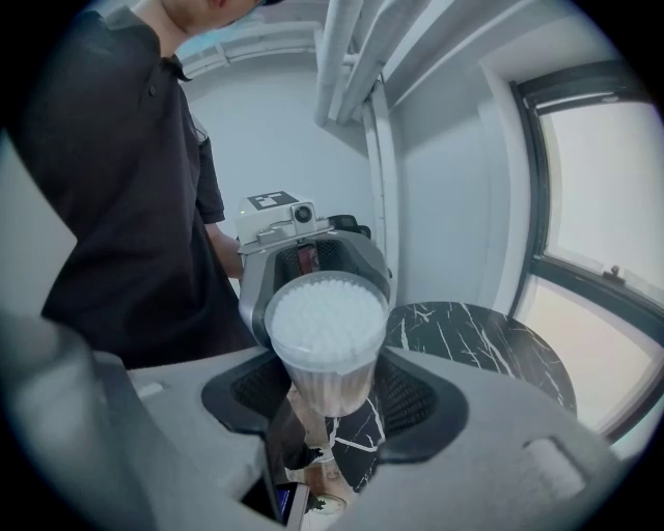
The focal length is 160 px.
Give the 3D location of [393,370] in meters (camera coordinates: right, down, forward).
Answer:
(0.030, 0.053, 0.069)

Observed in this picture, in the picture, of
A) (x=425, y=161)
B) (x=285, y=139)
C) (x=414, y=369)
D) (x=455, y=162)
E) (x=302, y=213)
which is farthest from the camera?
(x=285, y=139)

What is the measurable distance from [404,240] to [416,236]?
0.397 feet

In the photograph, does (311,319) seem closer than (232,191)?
Yes

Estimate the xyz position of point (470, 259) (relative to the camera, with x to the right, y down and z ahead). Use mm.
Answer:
(666, -37, 623)

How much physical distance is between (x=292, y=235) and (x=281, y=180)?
132.5cm

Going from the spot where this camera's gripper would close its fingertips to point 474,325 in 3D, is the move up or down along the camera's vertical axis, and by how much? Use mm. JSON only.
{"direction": "down", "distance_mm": 176}

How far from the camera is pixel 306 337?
0.207 feet

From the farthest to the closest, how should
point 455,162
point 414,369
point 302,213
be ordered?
point 455,162 > point 302,213 > point 414,369

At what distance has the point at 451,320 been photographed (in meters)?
0.534

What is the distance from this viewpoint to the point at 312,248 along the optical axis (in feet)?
0.510

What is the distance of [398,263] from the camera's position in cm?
116.8

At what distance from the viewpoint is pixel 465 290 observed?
0.676 meters

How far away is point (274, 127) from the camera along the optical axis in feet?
3.426

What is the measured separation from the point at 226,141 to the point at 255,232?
161.6cm

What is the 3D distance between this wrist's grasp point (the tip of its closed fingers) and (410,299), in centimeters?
130.1

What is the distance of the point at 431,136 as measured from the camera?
2.105 feet

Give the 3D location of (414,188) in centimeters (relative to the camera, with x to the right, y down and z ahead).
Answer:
(54.0, -53.3, 92.2)

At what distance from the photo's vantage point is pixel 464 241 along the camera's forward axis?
0.642 metres

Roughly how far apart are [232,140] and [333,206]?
110.9cm

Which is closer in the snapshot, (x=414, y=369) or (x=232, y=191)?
(x=414, y=369)

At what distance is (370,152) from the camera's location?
3.165ft

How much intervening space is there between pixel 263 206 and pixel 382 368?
0.189m

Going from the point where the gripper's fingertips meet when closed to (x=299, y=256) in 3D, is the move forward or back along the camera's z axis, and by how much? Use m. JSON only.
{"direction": "forward", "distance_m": 0.046}

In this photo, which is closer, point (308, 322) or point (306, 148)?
point (308, 322)

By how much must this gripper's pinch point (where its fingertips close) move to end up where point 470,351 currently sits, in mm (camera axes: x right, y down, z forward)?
(456, 223, 274)

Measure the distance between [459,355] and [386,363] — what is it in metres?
0.537
